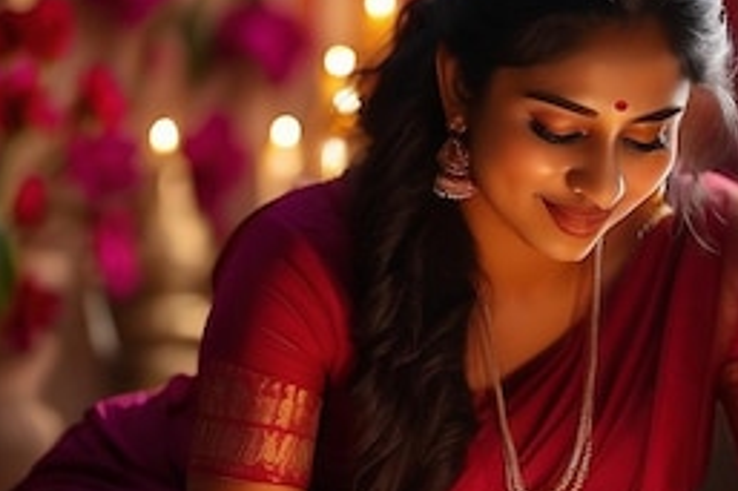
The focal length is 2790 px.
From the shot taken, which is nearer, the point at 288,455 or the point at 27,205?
the point at 288,455

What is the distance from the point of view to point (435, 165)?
2716 millimetres

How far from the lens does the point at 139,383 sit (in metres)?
5.66

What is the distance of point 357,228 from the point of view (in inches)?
108

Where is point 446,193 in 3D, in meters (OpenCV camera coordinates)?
(0.07, -0.05, 2.67)

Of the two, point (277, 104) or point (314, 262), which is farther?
point (277, 104)

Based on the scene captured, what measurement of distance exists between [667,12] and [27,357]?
2910 mm

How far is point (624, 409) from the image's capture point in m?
2.83

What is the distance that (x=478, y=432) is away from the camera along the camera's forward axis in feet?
9.16

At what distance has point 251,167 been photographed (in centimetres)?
600

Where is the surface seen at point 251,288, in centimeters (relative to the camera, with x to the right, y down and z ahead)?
(-11, 4, 268)

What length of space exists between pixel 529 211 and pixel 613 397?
1.13 ft

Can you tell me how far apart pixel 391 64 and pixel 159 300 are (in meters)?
2.91

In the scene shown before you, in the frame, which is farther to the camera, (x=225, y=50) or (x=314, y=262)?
(x=225, y=50)

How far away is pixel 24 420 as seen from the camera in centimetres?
520

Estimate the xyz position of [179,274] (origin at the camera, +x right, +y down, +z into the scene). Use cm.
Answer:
(-38, 6, 561)

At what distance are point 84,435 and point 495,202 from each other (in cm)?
70

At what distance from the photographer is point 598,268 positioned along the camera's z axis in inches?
111

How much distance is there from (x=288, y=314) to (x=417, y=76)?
0.26 m

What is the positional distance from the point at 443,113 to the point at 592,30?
0.87 feet

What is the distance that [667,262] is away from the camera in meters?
2.85
